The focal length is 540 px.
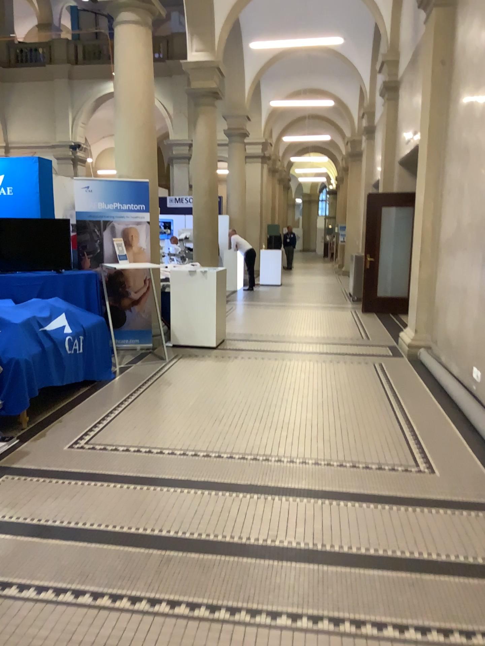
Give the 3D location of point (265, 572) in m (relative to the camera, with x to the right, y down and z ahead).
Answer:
(0.10, 1.13, 2.34)

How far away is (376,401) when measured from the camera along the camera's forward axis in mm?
4723

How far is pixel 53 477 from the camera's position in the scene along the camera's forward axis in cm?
319

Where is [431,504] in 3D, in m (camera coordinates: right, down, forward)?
(1.05, 1.05, 2.96)

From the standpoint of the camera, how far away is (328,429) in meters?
4.08

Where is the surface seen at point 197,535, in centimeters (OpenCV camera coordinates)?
(-22, 108, 264)

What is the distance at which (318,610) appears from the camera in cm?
210

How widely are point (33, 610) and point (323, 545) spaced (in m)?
1.30

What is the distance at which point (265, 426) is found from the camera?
4.12 metres

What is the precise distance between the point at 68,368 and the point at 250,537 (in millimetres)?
2458

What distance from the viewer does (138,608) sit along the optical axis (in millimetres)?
2102

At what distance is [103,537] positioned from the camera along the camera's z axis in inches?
102

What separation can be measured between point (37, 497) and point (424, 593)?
6.64ft

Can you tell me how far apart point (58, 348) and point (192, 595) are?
2.66 meters

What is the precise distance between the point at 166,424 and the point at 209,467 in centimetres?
85

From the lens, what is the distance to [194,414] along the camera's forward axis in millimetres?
4383

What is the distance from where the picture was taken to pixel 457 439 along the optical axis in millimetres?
3943
